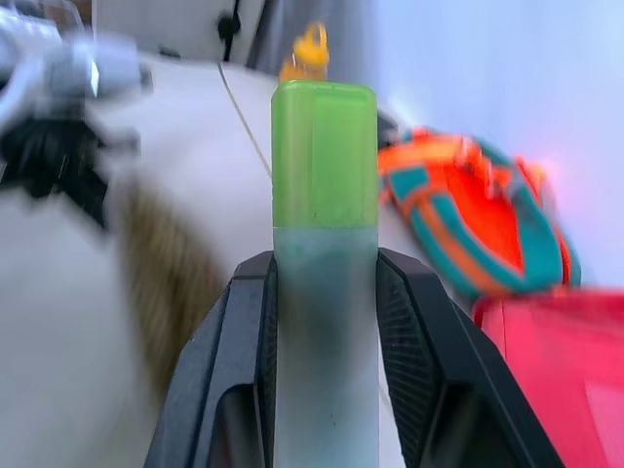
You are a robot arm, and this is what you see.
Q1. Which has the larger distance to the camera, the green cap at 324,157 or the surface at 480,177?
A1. the surface at 480,177

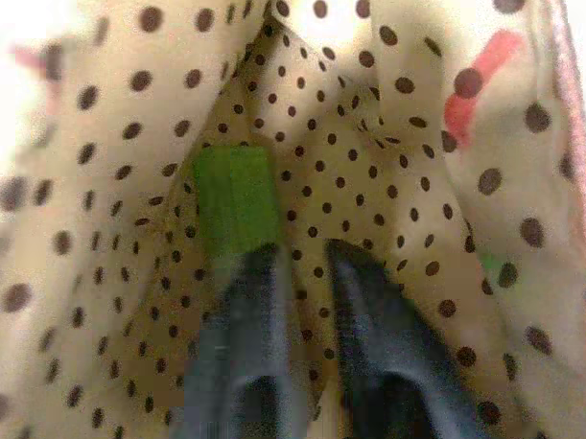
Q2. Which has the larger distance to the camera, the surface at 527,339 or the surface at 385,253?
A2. the surface at 385,253

